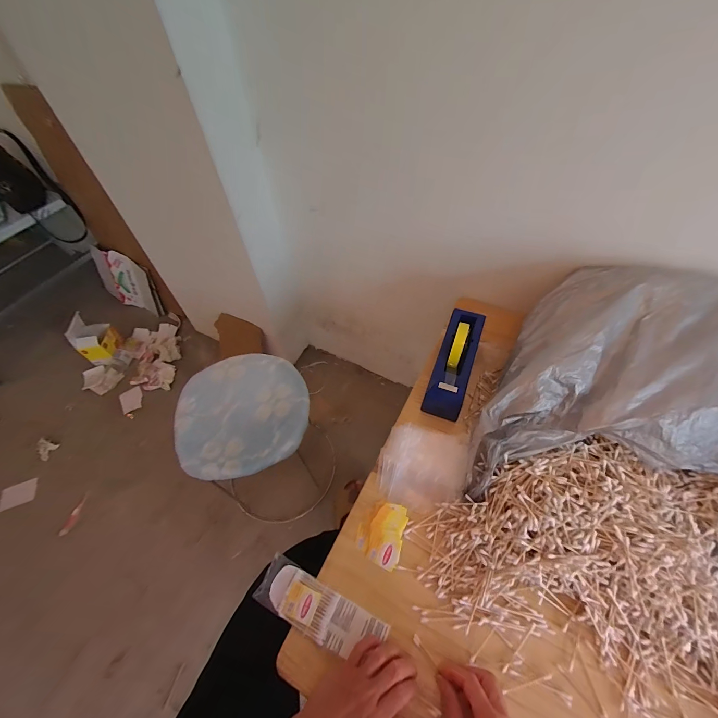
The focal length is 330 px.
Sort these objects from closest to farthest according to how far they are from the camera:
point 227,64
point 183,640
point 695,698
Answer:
point 695,698
point 227,64
point 183,640

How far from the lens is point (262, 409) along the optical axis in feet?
2.41

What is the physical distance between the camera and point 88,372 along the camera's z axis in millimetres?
1273

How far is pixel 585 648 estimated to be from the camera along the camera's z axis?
0.42 meters

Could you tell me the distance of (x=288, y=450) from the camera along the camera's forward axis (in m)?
0.69

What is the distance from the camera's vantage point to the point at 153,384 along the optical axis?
124.3 cm

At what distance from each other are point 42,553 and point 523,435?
137.6 cm

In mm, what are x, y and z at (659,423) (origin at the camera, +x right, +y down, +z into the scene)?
(411, 88, 448)

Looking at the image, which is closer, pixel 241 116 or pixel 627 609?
pixel 627 609

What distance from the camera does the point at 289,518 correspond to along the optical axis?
1.02m

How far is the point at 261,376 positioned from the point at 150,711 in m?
0.83

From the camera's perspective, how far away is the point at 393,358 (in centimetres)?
113.5

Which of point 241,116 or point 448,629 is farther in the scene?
point 241,116

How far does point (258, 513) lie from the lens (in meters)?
1.01

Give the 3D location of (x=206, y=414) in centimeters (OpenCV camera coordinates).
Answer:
(-34.1, 12.4, 73.3)

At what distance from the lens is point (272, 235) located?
888 mm

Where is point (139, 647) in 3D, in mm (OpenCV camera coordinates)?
(-575, 756, 857)

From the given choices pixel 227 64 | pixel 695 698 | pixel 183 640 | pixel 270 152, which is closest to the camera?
pixel 695 698

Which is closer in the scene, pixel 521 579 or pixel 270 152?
pixel 521 579

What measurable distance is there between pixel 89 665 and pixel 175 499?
0.41 m

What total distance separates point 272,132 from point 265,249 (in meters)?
0.27

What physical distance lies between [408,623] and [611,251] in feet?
3.42

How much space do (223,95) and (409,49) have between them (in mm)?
487
